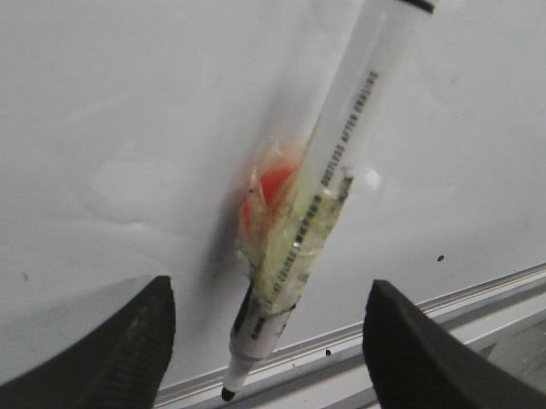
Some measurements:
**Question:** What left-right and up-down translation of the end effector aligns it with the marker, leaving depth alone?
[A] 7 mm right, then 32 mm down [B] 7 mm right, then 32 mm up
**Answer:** B

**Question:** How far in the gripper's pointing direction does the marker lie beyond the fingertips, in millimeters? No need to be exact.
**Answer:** 6 mm

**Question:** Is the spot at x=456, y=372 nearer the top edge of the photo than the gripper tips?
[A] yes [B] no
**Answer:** B

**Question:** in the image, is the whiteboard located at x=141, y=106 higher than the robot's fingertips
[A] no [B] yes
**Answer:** B

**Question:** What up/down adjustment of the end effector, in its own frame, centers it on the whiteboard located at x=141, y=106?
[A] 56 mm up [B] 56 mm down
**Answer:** A

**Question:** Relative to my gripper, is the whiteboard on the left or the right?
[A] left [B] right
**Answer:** A

